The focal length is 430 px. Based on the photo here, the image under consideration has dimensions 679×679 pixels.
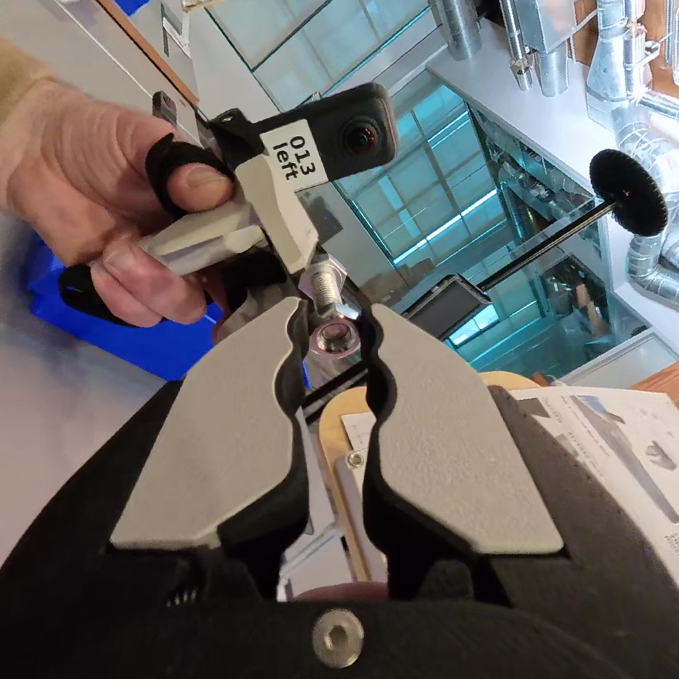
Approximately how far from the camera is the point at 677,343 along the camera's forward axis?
3.542 meters

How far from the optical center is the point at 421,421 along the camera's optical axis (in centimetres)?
8.5

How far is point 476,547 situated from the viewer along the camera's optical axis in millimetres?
64

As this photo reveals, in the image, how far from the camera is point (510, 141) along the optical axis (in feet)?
15.962

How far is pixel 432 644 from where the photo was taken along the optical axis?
0.164ft

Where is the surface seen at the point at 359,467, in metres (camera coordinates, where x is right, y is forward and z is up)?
(0.013, 0.295, -0.086)

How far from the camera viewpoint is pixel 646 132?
2.853 m

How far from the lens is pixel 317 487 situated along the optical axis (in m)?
0.623

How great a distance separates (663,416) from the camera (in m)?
0.479

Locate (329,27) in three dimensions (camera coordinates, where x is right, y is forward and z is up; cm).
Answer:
(-11.7, 466.2, 338.6)

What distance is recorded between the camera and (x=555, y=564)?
6.3 cm
